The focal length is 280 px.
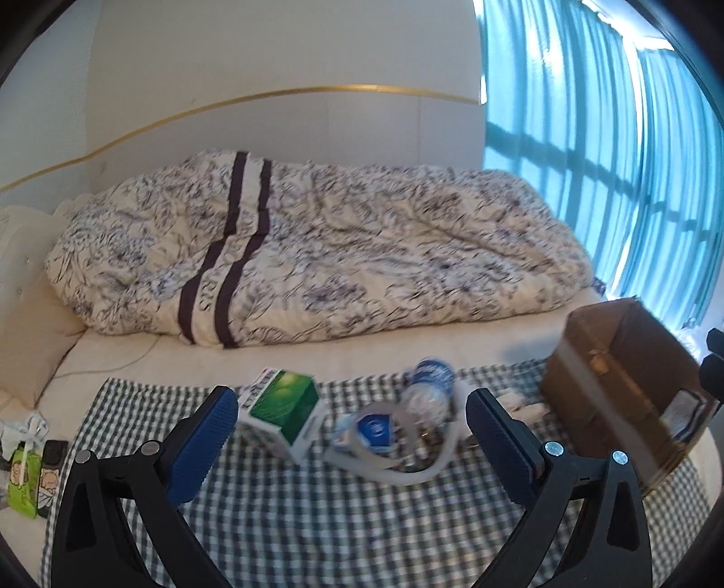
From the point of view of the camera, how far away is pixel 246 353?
0.477 m

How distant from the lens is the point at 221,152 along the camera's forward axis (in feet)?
2.271

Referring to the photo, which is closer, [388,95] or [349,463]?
[349,463]

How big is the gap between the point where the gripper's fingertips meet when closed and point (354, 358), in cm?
33.2

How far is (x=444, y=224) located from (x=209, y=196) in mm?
622

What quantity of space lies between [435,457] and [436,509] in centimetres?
7.0

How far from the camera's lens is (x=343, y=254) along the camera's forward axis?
622 millimetres

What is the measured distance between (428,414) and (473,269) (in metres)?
0.344

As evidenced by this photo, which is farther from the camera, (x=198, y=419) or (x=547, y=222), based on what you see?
(x=547, y=222)

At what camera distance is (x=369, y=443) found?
0.975 feet

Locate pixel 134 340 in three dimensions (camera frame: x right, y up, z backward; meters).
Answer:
(-0.498, -0.070, -0.498)

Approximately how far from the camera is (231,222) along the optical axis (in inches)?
25.57

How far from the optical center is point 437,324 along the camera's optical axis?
1.695 ft

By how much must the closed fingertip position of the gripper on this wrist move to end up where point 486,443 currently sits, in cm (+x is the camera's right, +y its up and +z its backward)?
(4.9, -1.3, 4.6)

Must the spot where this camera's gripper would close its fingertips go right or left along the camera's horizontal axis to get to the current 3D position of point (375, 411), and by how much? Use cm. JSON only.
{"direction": "right", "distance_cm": 3.0}

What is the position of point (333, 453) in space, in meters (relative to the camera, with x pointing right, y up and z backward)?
(-0.021, -0.172, -0.305)

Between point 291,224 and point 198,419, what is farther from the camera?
point 291,224

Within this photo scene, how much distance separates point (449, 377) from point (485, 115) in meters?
1.298

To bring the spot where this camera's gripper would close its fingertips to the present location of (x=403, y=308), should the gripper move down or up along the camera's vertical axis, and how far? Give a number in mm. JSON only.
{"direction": "up", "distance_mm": 38}

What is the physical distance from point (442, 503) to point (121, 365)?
24.39 inches

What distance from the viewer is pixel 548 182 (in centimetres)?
113.5

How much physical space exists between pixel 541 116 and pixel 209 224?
160.8 centimetres

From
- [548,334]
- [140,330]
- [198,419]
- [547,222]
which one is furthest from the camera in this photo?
[547,222]

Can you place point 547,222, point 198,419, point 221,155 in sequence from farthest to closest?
point 221,155 → point 547,222 → point 198,419

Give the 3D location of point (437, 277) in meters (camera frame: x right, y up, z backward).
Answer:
(0.163, 0.061, -0.506)

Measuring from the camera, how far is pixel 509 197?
652 millimetres

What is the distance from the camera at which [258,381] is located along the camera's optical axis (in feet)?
1.059
